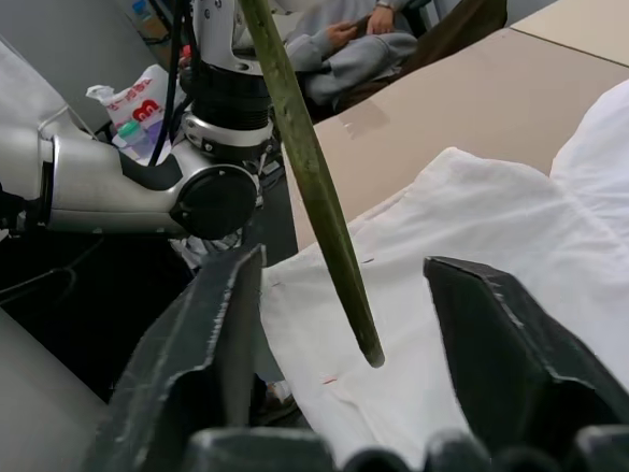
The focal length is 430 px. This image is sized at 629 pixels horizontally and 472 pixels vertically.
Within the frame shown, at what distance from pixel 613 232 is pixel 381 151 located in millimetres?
294

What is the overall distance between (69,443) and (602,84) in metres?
0.54

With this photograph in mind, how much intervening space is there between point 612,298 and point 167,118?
0.32 meters

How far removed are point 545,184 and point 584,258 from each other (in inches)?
3.00

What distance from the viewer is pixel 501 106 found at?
18.64 inches

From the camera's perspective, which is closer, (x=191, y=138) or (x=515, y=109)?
(x=191, y=138)

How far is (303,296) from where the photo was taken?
0.36 m

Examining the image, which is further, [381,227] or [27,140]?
[381,227]

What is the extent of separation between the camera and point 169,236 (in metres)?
0.32

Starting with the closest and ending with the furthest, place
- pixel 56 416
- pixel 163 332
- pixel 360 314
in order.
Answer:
pixel 163 332, pixel 360 314, pixel 56 416

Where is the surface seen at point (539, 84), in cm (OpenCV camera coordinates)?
(25.4, -17.2, 47.4)

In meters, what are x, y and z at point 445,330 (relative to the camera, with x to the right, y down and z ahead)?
(0.030, 0.021, 0.096)

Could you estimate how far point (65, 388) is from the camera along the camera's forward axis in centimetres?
24.2

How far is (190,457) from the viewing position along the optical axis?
5.2 centimetres

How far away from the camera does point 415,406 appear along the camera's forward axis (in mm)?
259

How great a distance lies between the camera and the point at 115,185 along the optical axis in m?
0.28

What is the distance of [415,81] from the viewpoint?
637 millimetres

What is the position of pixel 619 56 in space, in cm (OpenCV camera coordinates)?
(32.5, -19.1, 44.6)

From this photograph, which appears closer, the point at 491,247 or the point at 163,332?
the point at 163,332

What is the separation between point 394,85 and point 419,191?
0.33m

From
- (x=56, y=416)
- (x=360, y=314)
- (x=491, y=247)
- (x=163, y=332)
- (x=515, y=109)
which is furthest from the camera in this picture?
(x=515, y=109)

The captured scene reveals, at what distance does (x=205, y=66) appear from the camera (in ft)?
0.88

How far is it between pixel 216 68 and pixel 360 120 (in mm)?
383
